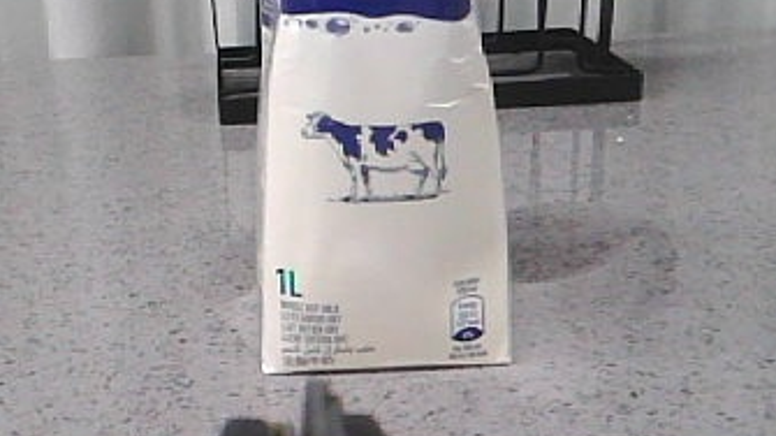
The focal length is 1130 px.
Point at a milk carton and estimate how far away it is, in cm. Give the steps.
Pixel: (383, 267)
Opposite edges: (269, 48), (480, 48)
Apparent span = 480 − 269 = 211 px
True span ≈ 5.5 cm
Distance = focal length × true span ÷ apparent span = 1130 × 5.5 ÷ 211 = 29.5 cm
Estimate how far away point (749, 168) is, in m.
0.50
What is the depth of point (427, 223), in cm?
31.5
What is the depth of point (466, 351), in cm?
33.8
